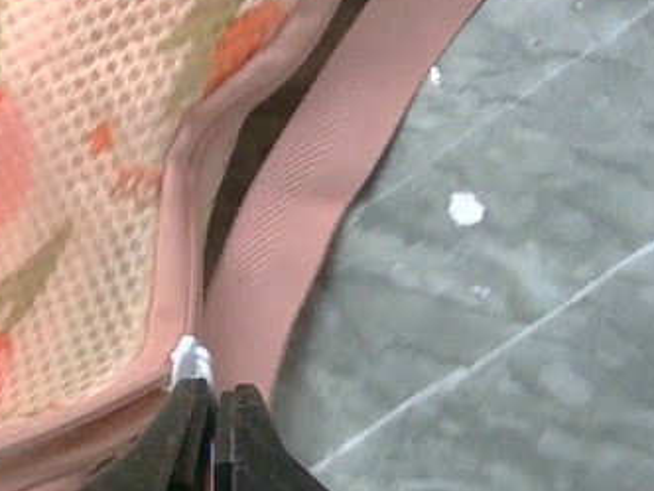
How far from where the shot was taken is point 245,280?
0.178m

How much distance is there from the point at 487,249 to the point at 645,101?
0.040m

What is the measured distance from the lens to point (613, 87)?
17.3 centimetres

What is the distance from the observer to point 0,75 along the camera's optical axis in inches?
6.54

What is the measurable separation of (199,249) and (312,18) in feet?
0.161

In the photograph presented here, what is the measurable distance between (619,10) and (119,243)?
0.107 metres

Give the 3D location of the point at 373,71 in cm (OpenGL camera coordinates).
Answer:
(0.9, 3.6, -18.4)

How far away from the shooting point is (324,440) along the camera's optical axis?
7.13 inches

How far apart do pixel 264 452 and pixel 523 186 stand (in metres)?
0.093

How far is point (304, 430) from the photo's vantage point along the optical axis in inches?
7.19

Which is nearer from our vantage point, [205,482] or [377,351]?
[205,482]

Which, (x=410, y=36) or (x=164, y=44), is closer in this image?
(x=164, y=44)

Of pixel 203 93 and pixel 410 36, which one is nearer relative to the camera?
pixel 203 93

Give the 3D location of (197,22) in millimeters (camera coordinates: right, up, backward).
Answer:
(-25, 41, -160)

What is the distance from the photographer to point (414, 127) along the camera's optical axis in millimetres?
184

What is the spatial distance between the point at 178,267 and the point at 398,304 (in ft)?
0.162

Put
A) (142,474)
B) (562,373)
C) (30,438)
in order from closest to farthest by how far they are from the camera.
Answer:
(142,474)
(30,438)
(562,373)

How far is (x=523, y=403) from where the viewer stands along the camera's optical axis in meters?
0.170

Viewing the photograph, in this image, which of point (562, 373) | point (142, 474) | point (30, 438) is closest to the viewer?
point (142, 474)

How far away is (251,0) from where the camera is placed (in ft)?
0.527

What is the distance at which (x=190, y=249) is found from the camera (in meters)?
0.158

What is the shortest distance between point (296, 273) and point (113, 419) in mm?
52

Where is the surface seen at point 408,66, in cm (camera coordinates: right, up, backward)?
(1.7, 3.7, -18.5)
